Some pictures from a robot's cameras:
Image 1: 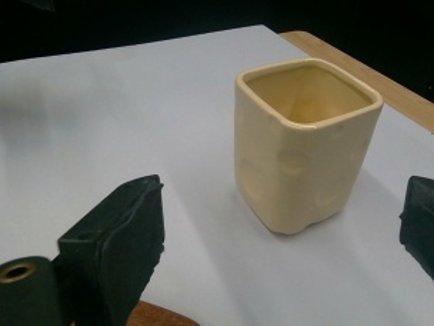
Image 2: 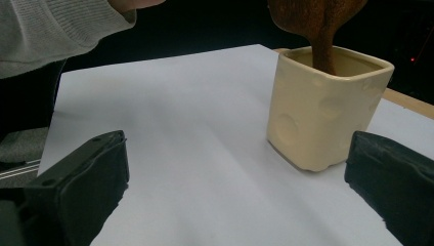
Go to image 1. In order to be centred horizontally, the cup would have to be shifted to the left.
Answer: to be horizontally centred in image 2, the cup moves left.
